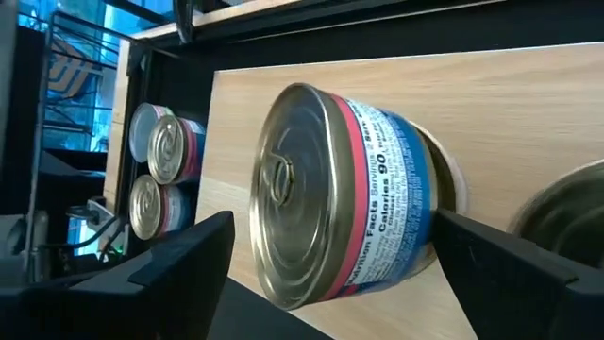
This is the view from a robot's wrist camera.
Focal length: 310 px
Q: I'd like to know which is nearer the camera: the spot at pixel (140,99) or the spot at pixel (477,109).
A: the spot at pixel (477,109)
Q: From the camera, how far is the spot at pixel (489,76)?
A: 0.166 m
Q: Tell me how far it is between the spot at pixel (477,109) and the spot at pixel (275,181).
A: 0.121 m
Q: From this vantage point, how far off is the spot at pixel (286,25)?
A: 0.301 m
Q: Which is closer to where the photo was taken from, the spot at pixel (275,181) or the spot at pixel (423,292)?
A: the spot at pixel (275,181)
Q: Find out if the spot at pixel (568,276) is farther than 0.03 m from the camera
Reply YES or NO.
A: YES
